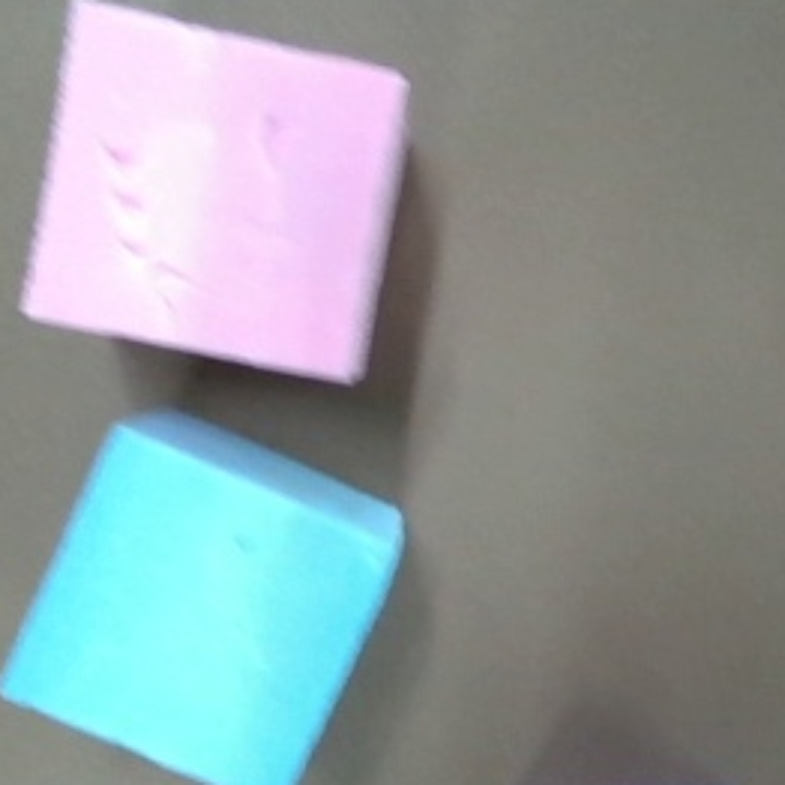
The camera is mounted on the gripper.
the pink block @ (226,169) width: 0.065 m
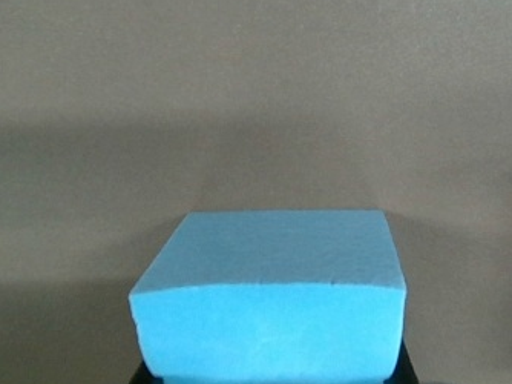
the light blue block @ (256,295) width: 0.055 m
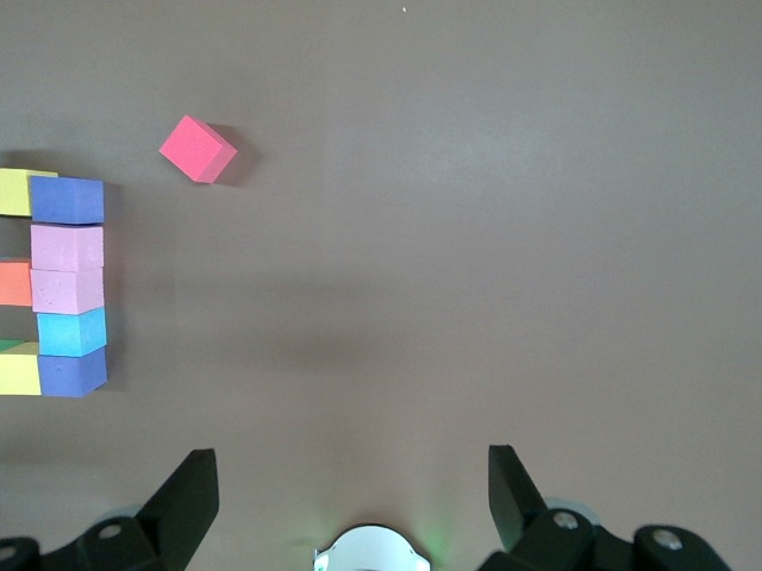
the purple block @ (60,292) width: 0.058 m
